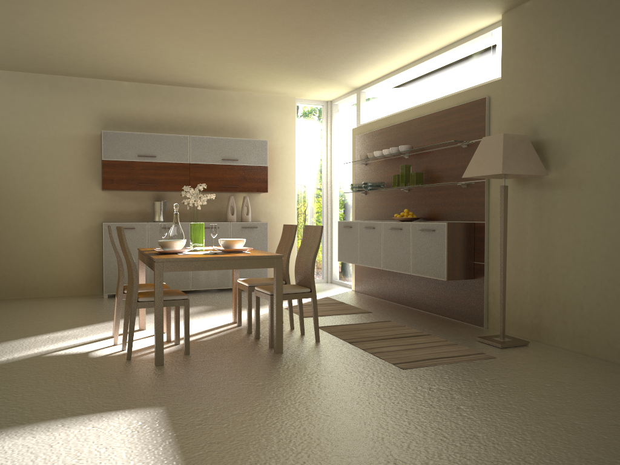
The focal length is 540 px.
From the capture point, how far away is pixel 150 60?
6.54 metres

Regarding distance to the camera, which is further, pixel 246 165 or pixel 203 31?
pixel 246 165

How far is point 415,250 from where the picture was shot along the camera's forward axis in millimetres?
5751

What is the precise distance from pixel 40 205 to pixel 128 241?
1.24 metres

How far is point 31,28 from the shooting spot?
543 centimetres

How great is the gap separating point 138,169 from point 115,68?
4.36ft

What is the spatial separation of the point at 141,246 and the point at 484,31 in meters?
5.03

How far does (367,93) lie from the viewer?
773 cm

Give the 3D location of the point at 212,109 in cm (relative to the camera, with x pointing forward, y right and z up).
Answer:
(803, -145, 183)

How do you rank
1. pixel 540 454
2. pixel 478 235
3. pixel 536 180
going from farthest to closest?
pixel 478 235 → pixel 536 180 → pixel 540 454

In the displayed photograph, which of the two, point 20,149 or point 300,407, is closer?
point 300,407

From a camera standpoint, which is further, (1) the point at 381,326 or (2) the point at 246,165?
(2) the point at 246,165

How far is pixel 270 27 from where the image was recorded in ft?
17.7

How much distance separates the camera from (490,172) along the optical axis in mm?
4416

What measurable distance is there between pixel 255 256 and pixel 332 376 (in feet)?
3.67

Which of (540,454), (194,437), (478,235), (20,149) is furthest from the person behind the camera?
(20,149)

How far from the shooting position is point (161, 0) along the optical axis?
472cm

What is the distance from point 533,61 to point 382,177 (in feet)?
8.76

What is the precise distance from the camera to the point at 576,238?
4305mm

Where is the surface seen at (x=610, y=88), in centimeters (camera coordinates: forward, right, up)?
(401, 224, 108)

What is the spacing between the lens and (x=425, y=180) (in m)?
6.15

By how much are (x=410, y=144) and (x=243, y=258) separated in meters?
3.10

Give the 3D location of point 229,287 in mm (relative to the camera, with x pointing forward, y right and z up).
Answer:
(7852, -1173, -810)
